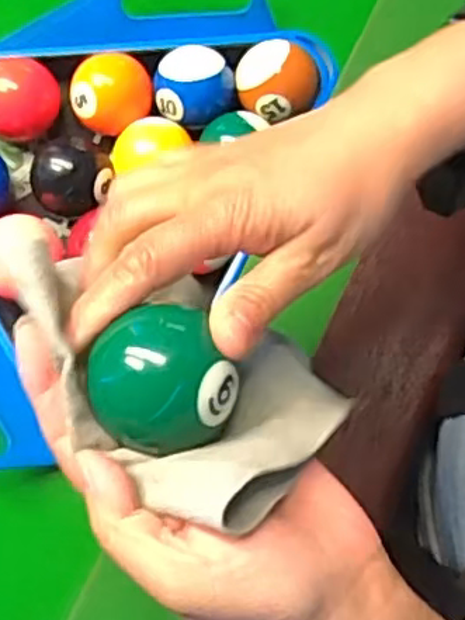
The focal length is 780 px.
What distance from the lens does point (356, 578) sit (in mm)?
271

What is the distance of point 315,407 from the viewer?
31.3cm

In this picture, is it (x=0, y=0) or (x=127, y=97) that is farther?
(x=0, y=0)

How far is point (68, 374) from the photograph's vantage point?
0.906 feet

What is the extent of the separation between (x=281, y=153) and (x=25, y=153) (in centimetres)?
30.7

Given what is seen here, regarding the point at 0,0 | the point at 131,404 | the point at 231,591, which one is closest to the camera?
the point at 231,591

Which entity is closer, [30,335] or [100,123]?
[30,335]

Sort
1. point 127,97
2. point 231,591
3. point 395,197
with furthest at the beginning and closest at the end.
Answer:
point 127,97 → point 395,197 → point 231,591

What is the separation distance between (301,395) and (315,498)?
4.3 centimetres

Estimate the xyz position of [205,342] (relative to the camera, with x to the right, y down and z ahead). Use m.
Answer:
(-0.010, 0.011, 0.277)

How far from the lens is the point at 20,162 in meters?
0.548

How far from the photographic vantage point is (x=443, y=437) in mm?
466

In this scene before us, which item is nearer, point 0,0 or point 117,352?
point 117,352

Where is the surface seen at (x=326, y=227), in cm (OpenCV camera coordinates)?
(3.5, -3.1, 29.2)

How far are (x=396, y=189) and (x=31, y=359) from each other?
0.152m

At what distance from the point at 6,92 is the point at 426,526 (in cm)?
39.7

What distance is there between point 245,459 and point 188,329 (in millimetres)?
49

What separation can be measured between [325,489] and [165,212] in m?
0.119

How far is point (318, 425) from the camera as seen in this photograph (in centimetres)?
30.2

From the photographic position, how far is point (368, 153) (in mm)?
299

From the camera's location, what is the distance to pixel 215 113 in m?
0.528

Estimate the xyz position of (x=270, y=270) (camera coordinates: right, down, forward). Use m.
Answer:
(0.014, -0.015, 0.292)

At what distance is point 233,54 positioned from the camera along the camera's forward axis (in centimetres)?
54.1
